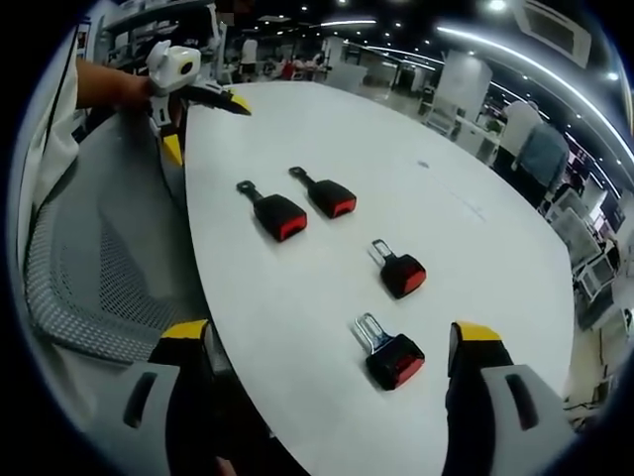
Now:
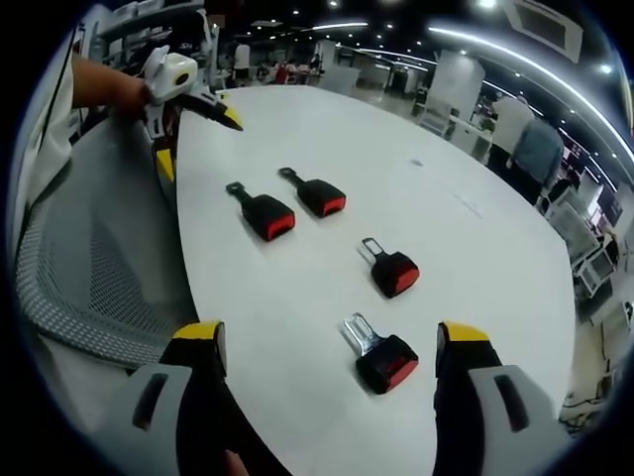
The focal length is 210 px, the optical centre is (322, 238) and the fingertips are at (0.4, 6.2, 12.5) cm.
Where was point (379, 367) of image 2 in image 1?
[389, 364]
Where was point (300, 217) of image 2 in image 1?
[312, 218]
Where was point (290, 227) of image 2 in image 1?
[302, 228]
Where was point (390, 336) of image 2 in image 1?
[399, 335]
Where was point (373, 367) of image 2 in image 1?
[383, 365]
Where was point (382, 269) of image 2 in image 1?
[391, 271]
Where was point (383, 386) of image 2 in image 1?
[392, 382]
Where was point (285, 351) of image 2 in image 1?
[296, 349]
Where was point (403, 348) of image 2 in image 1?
[411, 347]
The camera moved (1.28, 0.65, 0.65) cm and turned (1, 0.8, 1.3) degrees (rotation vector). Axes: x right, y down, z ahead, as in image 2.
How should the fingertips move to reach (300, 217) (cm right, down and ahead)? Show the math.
Match in image 1: (312, 218)
Lens distortion: small
Without the rotation = (312, 218) rotated by (-1, -0.8, -1.3) degrees = (309, 222)
Shift in x = 309 - 300 = 9 px, too small to triangulate
Estimated depth ≈ 35.3 cm
Right of the camera = (x - centre x) * depth / focal length = (300 - 322) * 35.3 / 210 = -3.7 cm
Down from the camera = (y - centre y) * depth / focal length = (217 - 238) * 35.3 / 210 = -3.5 cm
Offset = (right, down, depth) - fingertips = (-3.7, -3.5, 35.3) - (0.4, 6.2, 12.5) = (-4.1, -9.7, 22.8) cm
Would closing now pinch that exact spot? no
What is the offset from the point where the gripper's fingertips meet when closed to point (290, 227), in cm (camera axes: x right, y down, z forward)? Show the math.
Match in image 1: (302, 228)
Lens distortion: small
Without the rotation = (302, 228) rotated by (-1, -0.8, -1.3) degrees = (299, 232)
Shift in x = 299 - 290 = 9 px, too small to triangulate
Estimated depth ≈ 31.2 cm
Right of the camera = (x - centre x) * depth / focal length = (290 - 322) * 31.2 / 210 = -4.8 cm
Down from the camera = (y - centre y) * depth / focal length = (227 - 238) * 31.2 / 210 = -1.6 cm
Offset = (right, down, depth) - fingertips = (-4.8, -1.6, 31.2) - (0.4, 6.2, 12.5) = (-5.2, -7.8, 18.7) cm
Would closing now pinch that exact spot? no
